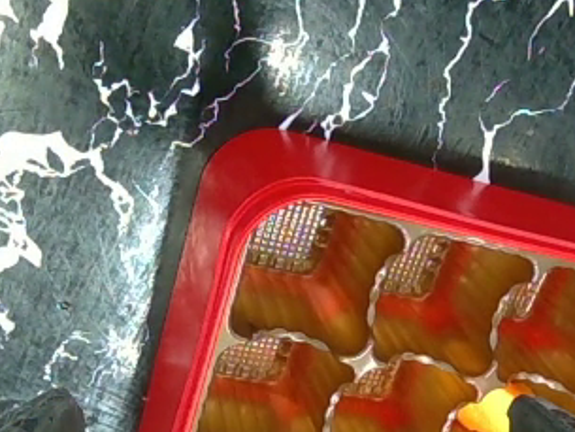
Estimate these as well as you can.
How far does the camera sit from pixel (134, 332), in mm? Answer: 248 mm, roughly.
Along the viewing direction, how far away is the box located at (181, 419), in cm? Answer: About 20.8 cm.
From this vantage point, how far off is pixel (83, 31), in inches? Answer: Its depth is about 8.4 in.
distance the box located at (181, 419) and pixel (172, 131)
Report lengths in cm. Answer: Looks like 8.6 cm.
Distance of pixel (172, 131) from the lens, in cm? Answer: Depth: 22.8 cm.
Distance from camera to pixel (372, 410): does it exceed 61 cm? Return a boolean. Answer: False
